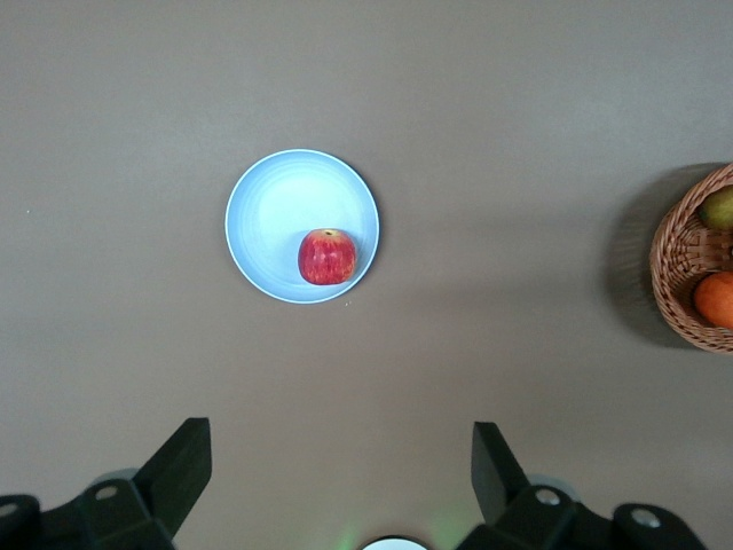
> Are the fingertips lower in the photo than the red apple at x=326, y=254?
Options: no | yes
yes
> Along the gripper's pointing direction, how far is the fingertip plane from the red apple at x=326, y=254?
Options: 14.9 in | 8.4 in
14.9 in
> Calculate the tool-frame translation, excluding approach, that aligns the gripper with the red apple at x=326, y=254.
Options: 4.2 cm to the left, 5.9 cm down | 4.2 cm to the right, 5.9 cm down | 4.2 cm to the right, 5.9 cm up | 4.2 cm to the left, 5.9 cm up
4.2 cm to the left, 5.9 cm up
